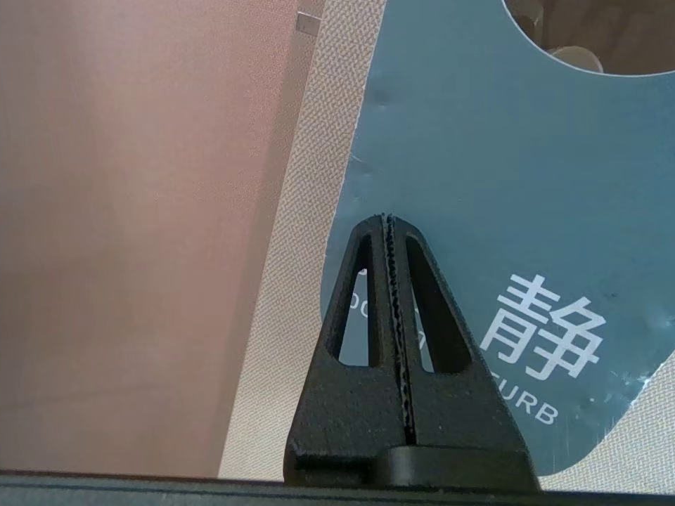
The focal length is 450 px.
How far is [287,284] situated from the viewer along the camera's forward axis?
0.634 feet

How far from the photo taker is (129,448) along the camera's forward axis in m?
0.43

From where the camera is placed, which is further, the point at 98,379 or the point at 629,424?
the point at 98,379

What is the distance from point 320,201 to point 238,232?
134 millimetres

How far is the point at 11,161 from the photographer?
341mm

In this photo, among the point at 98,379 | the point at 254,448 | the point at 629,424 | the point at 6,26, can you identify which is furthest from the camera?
the point at 98,379

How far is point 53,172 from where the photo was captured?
1.083 ft

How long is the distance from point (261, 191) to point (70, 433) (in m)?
0.37

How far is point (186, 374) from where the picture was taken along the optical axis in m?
0.36

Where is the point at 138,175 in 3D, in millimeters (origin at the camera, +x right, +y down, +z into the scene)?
(-134, -52, 302)

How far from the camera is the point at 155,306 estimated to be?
344 millimetres

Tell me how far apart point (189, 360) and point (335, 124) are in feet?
0.85

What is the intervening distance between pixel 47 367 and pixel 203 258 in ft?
0.82

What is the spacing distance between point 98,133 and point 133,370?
0.20 m

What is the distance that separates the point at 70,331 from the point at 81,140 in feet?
0.59

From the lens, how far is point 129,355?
37.8 cm

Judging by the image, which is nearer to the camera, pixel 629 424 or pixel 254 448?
pixel 629 424

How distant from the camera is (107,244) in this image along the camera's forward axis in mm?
338

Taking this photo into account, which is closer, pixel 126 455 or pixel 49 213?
pixel 49 213

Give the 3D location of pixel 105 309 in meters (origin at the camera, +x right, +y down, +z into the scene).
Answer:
(-0.191, 0.046, 0.367)

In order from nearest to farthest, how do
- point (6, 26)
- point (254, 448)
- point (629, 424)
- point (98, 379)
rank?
point (629, 424), point (254, 448), point (6, 26), point (98, 379)

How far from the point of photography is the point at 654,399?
0.15 metres

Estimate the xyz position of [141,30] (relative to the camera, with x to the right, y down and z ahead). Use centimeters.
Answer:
(-11.4, -12.9, 26.1)
